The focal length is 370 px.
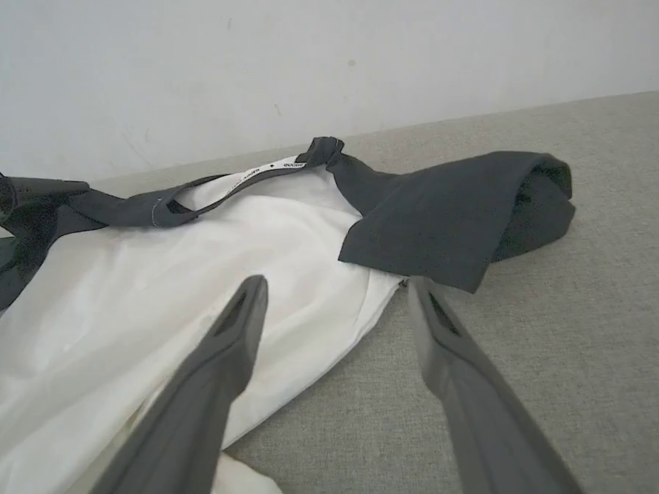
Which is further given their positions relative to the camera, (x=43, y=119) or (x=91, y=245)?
(x=43, y=119)

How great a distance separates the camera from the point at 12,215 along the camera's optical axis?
321 millimetres

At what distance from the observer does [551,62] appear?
1.644ft

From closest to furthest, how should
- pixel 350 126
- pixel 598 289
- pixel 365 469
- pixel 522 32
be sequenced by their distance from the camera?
pixel 365 469, pixel 598 289, pixel 522 32, pixel 350 126

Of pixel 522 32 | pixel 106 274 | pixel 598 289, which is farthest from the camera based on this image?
pixel 522 32

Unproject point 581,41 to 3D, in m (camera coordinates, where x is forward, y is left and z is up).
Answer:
(0.480, -0.349, 0.285)

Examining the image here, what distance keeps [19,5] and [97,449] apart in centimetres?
60.2

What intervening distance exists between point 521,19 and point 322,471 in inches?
22.21

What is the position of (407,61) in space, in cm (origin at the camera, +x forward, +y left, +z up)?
(51.2, -11.0, 26.4)

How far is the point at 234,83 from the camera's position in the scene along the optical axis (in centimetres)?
54.4

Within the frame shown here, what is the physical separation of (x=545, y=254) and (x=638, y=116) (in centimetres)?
25.1

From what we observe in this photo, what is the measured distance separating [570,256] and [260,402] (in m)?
0.213

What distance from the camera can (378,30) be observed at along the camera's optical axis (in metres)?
0.483

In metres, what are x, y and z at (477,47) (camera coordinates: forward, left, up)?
(0.492, -0.205, 0.277)

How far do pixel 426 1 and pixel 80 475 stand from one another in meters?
0.567

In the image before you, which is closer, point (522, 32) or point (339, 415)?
point (339, 415)

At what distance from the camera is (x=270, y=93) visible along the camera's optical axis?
21.79 inches

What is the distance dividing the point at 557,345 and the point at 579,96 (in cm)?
50.8

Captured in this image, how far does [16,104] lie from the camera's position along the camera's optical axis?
581 millimetres

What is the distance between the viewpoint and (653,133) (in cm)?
32.5

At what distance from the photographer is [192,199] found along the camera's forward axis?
1.126ft

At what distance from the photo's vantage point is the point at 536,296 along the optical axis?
218 millimetres

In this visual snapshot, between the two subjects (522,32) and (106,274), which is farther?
(522,32)
